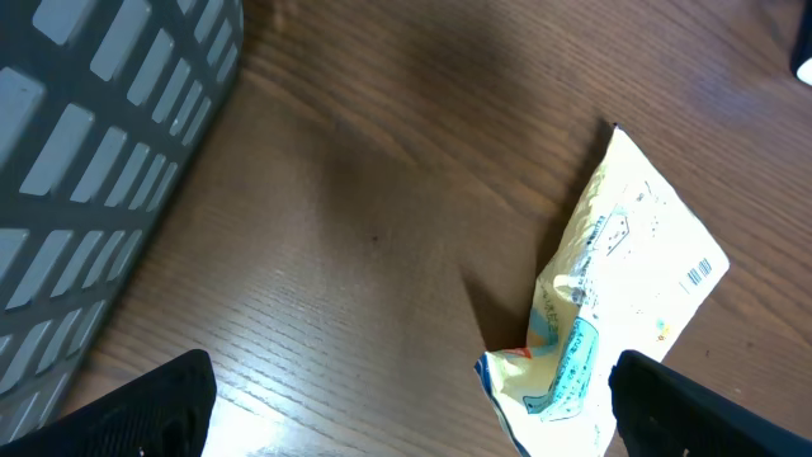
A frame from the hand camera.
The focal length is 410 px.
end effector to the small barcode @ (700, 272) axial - 6 inches
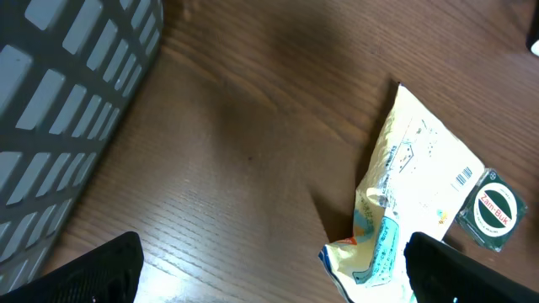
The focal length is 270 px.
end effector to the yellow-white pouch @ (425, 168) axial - 6 inches
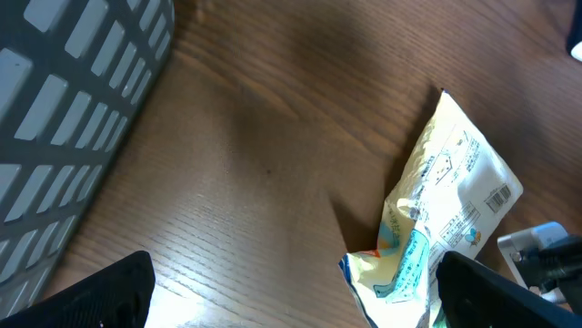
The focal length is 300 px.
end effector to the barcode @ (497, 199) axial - 6 inches
